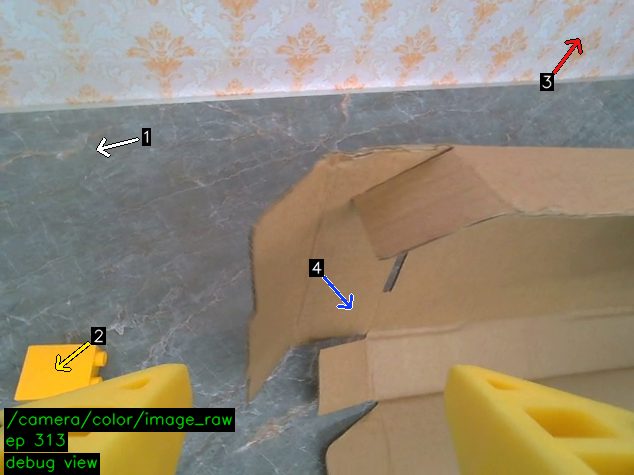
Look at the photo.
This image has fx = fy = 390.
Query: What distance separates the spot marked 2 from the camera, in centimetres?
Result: about 23.4cm
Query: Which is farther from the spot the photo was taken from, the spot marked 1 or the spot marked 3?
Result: the spot marked 3
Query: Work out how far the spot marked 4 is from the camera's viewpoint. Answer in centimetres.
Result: about 26.1cm
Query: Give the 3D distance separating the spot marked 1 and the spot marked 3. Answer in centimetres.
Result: about 62.4cm
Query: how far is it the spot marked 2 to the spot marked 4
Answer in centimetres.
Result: about 18.5cm
